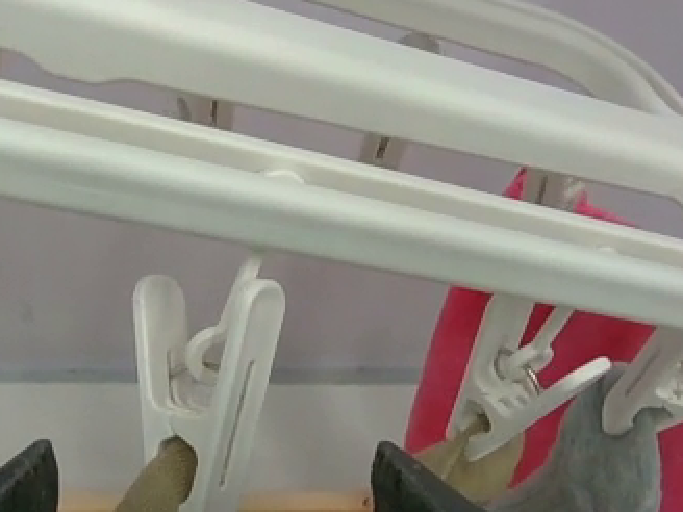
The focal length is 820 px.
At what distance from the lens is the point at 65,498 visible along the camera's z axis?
1.737 feet

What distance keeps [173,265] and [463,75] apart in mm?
452

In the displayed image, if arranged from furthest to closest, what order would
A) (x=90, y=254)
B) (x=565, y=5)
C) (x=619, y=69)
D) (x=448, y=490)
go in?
(x=90, y=254)
(x=565, y=5)
(x=619, y=69)
(x=448, y=490)

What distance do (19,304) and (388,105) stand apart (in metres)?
0.508

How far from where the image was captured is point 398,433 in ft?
2.303

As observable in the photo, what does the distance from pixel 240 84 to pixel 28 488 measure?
0.307 ft

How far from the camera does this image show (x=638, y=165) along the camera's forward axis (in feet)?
0.714

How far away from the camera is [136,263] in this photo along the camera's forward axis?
61.0 cm

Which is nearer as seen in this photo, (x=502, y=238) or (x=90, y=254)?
(x=502, y=238)

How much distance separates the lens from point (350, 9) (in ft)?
0.776

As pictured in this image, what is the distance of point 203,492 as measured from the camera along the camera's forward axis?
14.4 cm

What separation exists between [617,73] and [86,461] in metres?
0.490

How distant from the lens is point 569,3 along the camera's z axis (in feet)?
1.787

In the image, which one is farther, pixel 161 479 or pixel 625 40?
pixel 625 40

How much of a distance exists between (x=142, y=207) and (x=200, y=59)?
51 millimetres

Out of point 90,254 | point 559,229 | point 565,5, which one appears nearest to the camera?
point 559,229

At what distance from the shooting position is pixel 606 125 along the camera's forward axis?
21.4cm

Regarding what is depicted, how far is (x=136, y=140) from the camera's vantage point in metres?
0.130

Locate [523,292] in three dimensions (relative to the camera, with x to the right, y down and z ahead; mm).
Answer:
(34, 7, 163)

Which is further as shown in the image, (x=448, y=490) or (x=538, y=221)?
(x=538, y=221)

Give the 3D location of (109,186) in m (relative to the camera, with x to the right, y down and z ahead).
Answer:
(-0.036, -0.011, 0.123)

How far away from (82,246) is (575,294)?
484 millimetres

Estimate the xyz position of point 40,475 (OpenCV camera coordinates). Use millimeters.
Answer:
(-47, 34, 121)
